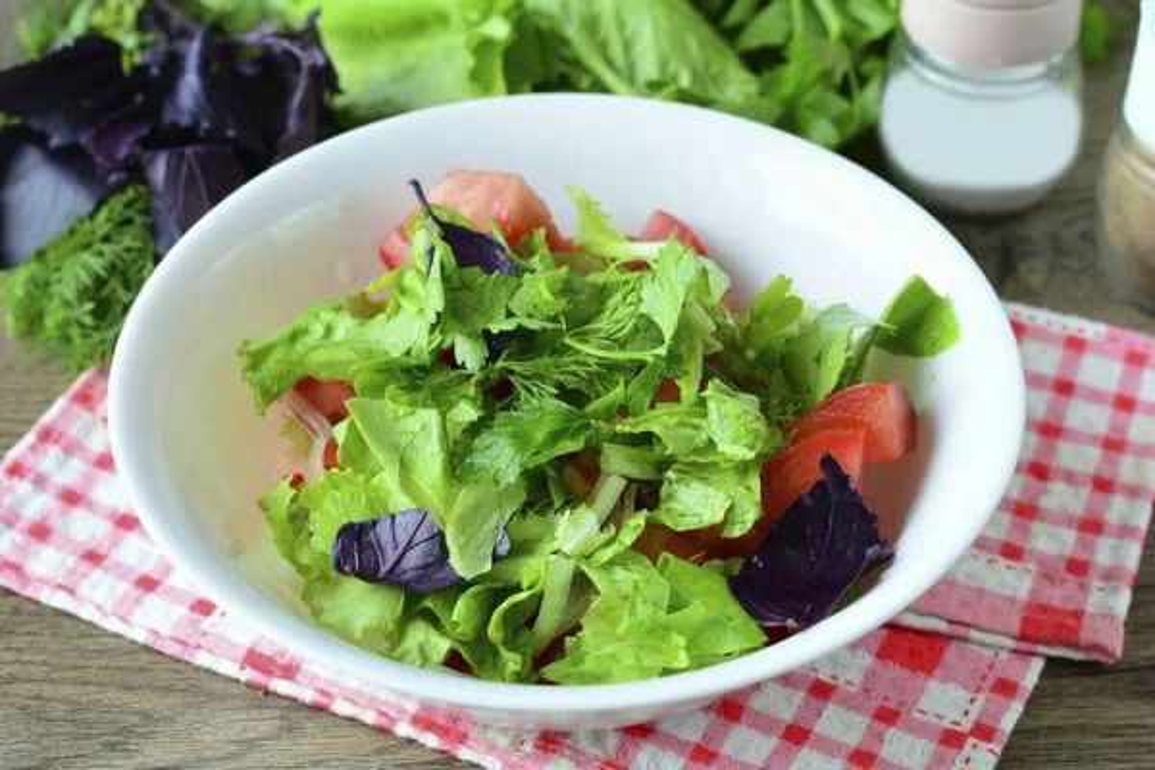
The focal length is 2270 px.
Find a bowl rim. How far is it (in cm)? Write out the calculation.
Pixel: (478, 688)
Edges: (116, 449), (1009, 464)
Size in the image = √((1009 − 116)² + (464 − 449)²) = 893 px
Physical size ≈ 19.8 cm
Distance from the camera = focal length × physical size / size in the image = 2270 × 19.8 / 893 = 50.3 cm
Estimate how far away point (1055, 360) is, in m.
0.67
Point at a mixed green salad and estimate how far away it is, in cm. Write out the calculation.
Pixel: (580, 443)
Edges: (256, 403), (909, 449)
Size in the image = √((909 − 256)² + (449 − 403)²) = 655 px
Physical size ≈ 15.6 cm
Distance from the camera = focal length × physical size / size in the image = 2270 × 15.6 / 655 = 54.1 cm
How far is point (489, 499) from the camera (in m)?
0.53
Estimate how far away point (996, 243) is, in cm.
71.8
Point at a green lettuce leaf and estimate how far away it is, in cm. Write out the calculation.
Pixel: (653, 622)
Edges: (543, 668), (738, 605)
Size in the image = √((738 − 543)² + (668 − 605)²) = 205 px
Physical size ≈ 4.6 cm
Distance from the camera = focal length × physical size / size in the image = 2270 × 4.6 / 205 = 50.9 cm
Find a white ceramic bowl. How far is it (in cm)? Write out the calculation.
Pixel: (626, 172)
Edges: (118, 372), (1003, 326)
Size in the image = √((1003 − 118)² + (372 − 326)²) = 886 px
Physical size ≈ 23.3 cm
Distance from the camera = focal length × physical size / size in the image = 2270 × 23.3 / 886 = 59.7 cm
